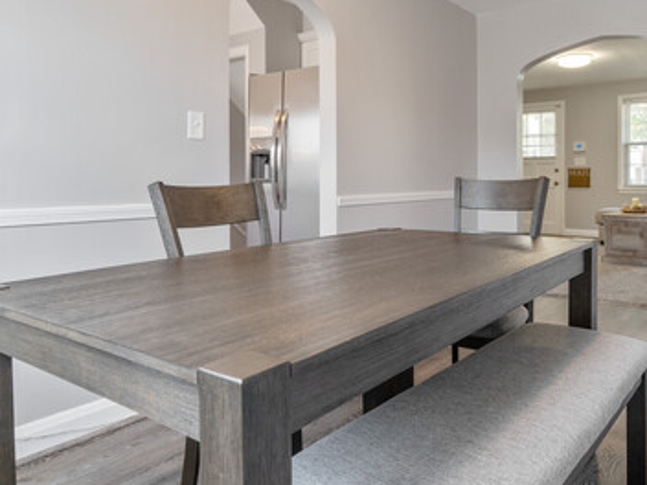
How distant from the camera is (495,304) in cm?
110

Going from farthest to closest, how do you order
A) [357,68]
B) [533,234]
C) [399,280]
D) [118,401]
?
[357,68] → [533,234] → [399,280] → [118,401]

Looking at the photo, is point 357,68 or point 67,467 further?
point 357,68

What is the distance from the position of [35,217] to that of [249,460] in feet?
5.71

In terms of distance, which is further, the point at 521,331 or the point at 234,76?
the point at 234,76

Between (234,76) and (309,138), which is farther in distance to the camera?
(234,76)

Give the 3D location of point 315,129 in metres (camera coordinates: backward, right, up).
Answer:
(-3.54, -0.04, 0.75)

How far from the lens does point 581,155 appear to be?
8407 millimetres

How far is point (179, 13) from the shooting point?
2.38 m

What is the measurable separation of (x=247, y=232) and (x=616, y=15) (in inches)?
128

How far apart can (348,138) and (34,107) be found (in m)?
1.80

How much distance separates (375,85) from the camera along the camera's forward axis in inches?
138

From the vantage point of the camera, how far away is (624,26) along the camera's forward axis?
3.61 meters

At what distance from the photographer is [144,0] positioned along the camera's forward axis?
88.7 inches

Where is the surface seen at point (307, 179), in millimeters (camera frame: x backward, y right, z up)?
(-3602, -90, 431)

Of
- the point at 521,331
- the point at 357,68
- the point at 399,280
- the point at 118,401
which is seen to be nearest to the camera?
the point at 118,401

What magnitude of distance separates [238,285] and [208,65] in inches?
67.0

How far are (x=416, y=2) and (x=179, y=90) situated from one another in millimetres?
2196

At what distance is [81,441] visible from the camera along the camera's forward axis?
7.22 ft

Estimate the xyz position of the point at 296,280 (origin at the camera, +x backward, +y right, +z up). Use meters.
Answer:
(-1.17, -0.05, -0.07)

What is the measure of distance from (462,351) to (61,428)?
5.32 ft

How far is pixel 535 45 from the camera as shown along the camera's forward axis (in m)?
4.09

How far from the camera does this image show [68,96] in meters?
2.08
